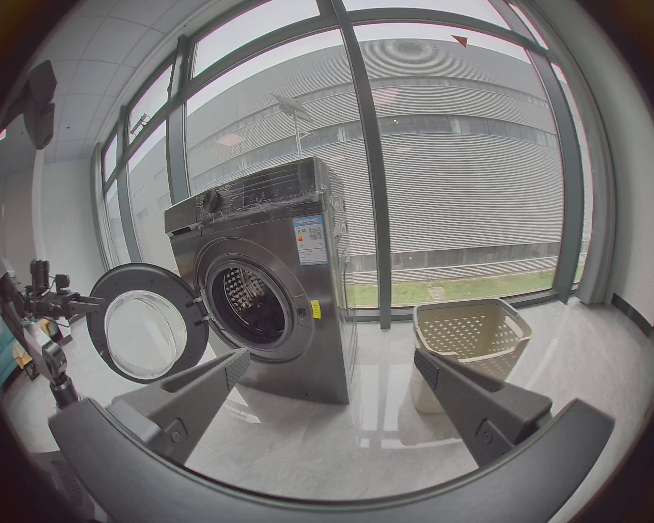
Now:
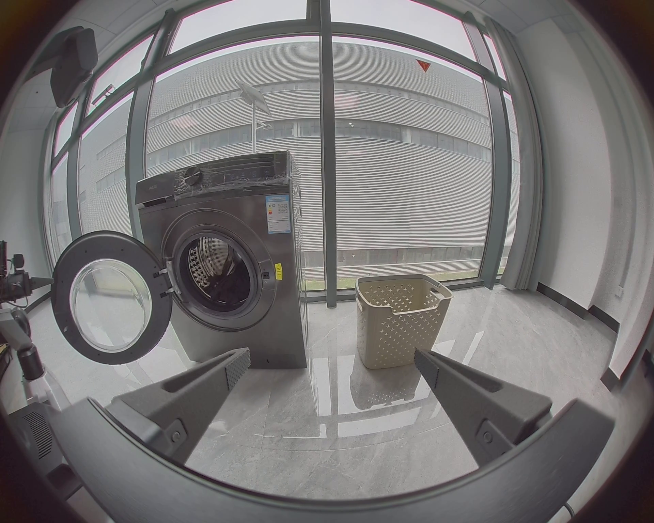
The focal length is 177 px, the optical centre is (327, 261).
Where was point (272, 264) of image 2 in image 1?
[307, 300]
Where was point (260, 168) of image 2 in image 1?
[282, 185]
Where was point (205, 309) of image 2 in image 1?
[241, 339]
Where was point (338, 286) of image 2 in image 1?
[393, 302]
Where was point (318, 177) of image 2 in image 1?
[367, 180]
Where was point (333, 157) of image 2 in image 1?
[380, 157]
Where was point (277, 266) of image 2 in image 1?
[313, 302]
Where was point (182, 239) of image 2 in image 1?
[211, 269]
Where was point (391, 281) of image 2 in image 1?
[457, 308]
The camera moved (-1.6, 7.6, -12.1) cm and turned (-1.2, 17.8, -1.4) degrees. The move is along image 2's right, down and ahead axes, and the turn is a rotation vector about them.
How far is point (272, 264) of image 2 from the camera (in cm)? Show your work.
Match in image 1: (307, 300)
Lens distortion: small
Corrected for the turn = (307, 300) rotated by (1.2, -17.8, 1.4) degrees = (246, 298)
Parallax in y = 298 - 264 = 34 px
Pixels from centre = 298 - 261 = 37 px
Depth = (focal length * move down - pixels from centre * move ahead) / parallax = (177 * 7.6 - 37 * (-12.1)) / 34 = (1345.2 - (-447.7)) / 34 = 1792.9 / 34 = 52.7 cm
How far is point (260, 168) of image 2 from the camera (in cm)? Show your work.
Match in image 1: (282, 185)
Lens distortion: too large to triangulate
Estimated depth ~ 43.4 cm
